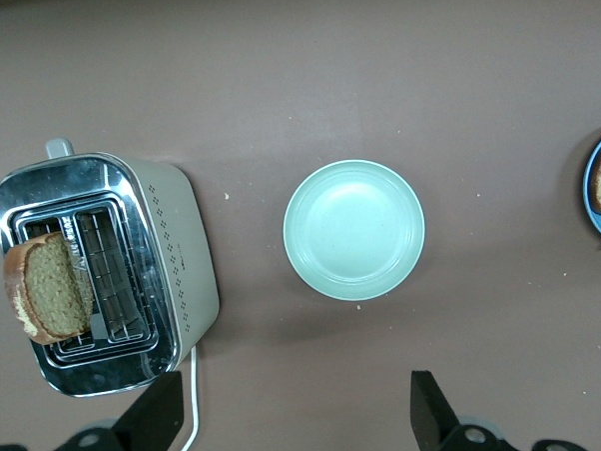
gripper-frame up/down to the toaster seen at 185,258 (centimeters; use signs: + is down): -0.6
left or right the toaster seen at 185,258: left
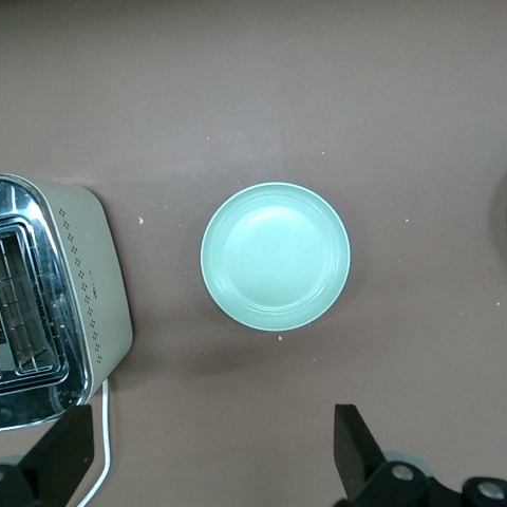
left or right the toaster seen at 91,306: left
